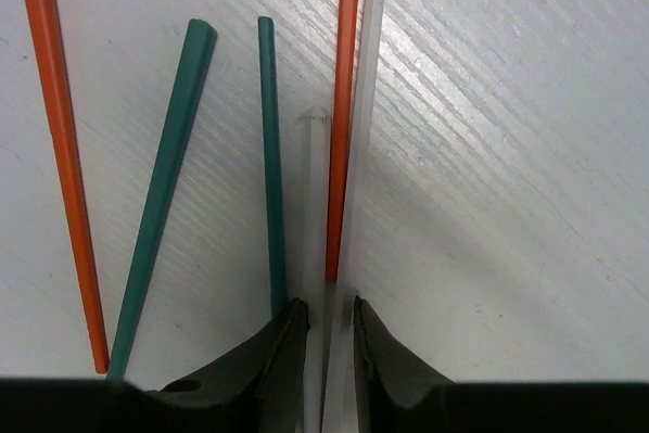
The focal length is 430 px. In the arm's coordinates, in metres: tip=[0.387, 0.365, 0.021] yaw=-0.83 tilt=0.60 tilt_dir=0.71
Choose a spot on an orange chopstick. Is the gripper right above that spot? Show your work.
Orange chopstick: at (45, 41)
Going straight down, the gripper lands at: (329, 305)
Offset right in the image ≈ -0.081 m
Offset up in the image ≈ 0.083 m
Image right, in the arm's axes = (cos(yaw), sin(yaw)) = (cos(-0.83), sin(-0.83)) = (0.675, -0.738)
Image up, in the arm's axes = (-sin(yaw), cos(yaw)) = (0.738, 0.675)
Move = offset right × image right + offset up × image up = -0.081 × (0.675, -0.738) + 0.083 × (0.738, 0.675) = (0.007, 0.116) m
New position = tip + move = (0.387, 0.365) + (0.007, 0.116) = (0.394, 0.481) m
Distance to move = √(0.007² + 0.116²) = 0.116 m
Lined up (within 0.02 m)? 0.116 ≥ 0.02, so no
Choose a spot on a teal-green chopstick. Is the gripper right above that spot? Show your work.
Teal-green chopstick: at (201, 36)
Going straight down, the gripper lands at: (329, 305)
Offset right in the image ≈ -0.036 m
Offset up in the image ≈ 0.085 m
Image right, in the arm's axes = (cos(yaw), sin(yaw)) = (cos(-0.83), sin(-0.83)) = (0.675, -0.738)
Image up, in the arm's axes = (-sin(yaw), cos(yaw)) = (0.738, 0.675)
Move = offset right × image right + offset up × image up = -0.036 × (0.675, -0.738) + 0.085 × (0.738, 0.675) = (0.038, 0.084) m
New position = tip + move = (0.387, 0.365) + (0.038, 0.084) = (0.425, 0.449) m
Distance to move = √(0.038² + 0.084²) = 0.092 m
Lined up (within 0.02 m)? 0.092 ≥ 0.02, so no
